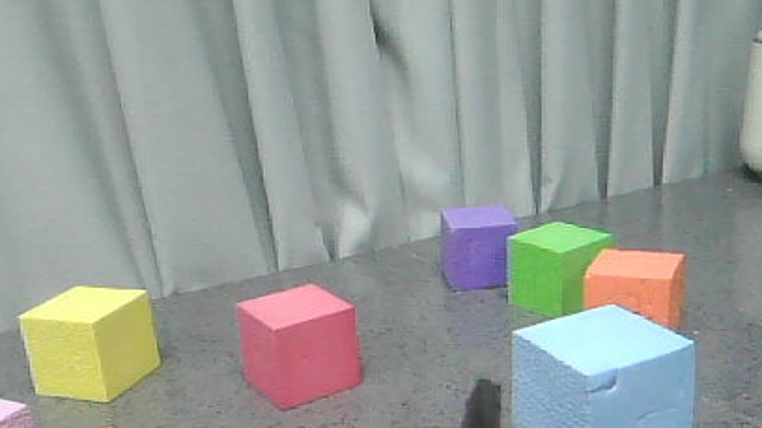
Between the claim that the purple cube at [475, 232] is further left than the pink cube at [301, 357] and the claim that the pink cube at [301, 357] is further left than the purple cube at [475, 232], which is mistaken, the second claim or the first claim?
the first claim

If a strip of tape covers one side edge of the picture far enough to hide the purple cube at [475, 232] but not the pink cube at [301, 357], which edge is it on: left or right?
right

